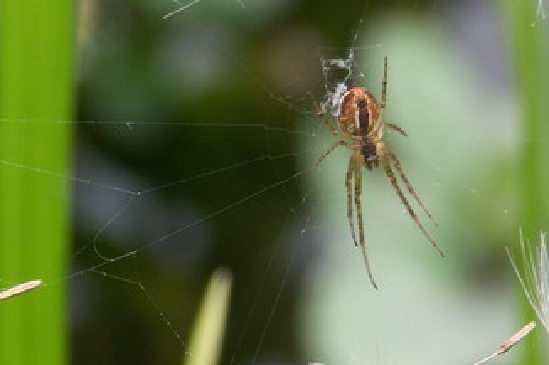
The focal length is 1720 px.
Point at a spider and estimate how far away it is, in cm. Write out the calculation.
Position in the image: (367, 157)
Edges: (352, 86), (378, 286)
Apparent span = √((378 - 352)² + (286 - 86)²) = 202 px
True span ≈ 1.3 cm
Distance from the camera = focal length · true span / apparent span = 1720 · 1.3 / 202 = 11.1 cm
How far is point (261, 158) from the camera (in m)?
0.129
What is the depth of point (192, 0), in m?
0.125
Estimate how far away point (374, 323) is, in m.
0.118
